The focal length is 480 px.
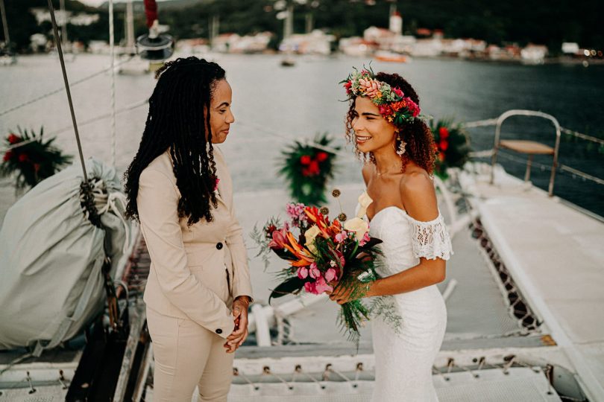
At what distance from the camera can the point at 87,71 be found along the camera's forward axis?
85.0 ft

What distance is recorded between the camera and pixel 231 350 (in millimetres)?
1582

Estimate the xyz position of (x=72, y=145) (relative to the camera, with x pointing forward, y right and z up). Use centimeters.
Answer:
(1077, -517, 125)

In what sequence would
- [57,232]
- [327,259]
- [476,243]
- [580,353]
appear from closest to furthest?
[327,259], [57,232], [580,353], [476,243]

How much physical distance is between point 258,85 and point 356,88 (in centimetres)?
5583

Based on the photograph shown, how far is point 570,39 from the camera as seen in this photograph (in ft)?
217

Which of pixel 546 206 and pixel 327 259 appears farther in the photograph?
pixel 546 206

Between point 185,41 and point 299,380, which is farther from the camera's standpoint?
point 185,41

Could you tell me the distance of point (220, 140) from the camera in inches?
60.3

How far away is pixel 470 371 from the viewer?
254cm

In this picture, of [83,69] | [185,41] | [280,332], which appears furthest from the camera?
[185,41]

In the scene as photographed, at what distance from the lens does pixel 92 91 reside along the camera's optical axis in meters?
35.1

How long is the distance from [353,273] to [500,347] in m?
1.55

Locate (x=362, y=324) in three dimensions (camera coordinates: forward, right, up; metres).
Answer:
(1.94, 0.25, -0.51)

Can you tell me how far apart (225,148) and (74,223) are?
73.7 ft

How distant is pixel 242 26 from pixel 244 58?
8740 millimetres

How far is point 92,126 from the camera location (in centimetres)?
2270

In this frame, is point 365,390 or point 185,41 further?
point 185,41

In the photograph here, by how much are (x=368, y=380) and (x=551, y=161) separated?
79.2ft

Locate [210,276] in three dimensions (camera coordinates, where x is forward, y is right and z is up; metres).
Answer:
(1.57, -0.30, -0.25)

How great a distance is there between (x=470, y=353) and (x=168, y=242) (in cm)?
197

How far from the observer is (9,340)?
7.80 ft

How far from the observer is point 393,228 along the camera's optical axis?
1762 millimetres
